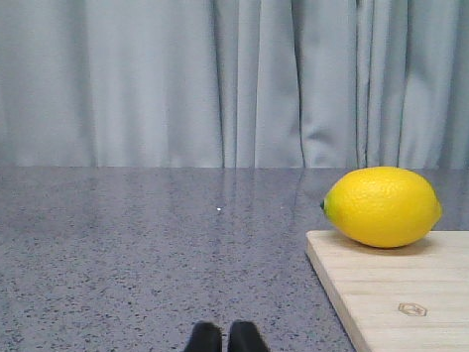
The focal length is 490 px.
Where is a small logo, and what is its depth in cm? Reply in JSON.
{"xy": [409, 307], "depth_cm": 30.6}
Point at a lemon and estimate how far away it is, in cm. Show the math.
Location: (385, 207)
Edge pixels: (322, 207), (440, 207)
Size in the image = 440 - 322 = 118 px
Physical size ≈ 8.9 cm
Distance from the camera = focal length × physical size / size in the image = 490 × 8.9 / 118 = 37.0 cm
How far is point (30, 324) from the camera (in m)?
0.32
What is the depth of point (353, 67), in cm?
68.9
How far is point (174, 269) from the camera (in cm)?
39.6
